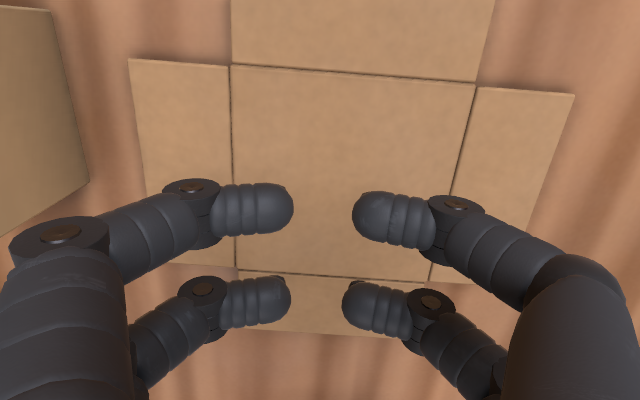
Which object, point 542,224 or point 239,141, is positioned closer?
point 239,141

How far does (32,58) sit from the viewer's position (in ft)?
0.468

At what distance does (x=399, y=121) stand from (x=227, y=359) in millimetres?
191

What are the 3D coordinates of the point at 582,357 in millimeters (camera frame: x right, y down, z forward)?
(38, 23, 51)

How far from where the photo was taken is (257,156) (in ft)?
0.561

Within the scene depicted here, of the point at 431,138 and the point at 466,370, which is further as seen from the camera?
the point at 431,138

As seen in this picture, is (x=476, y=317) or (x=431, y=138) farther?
(x=476, y=317)

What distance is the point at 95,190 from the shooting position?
0.187 m

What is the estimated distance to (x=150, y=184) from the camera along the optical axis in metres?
0.178

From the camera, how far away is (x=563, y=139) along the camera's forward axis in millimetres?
171

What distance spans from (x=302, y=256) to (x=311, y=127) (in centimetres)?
7.2

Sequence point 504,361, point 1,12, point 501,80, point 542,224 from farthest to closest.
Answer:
point 542,224 > point 501,80 > point 1,12 > point 504,361

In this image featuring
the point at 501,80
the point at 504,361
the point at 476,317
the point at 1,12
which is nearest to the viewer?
the point at 504,361

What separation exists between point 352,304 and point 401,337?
0.019 meters

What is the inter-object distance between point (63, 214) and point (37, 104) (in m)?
0.071

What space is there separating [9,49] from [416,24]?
0.518 ft

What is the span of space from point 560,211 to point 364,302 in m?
0.135

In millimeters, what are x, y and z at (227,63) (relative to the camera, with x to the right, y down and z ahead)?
(-42, -62, 159)

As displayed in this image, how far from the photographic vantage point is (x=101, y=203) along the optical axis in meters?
0.190

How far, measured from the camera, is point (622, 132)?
0.169m

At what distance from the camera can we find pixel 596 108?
0.165 m

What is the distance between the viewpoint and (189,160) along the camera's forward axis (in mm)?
173

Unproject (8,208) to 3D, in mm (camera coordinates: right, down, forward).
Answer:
(-120, 3, 136)
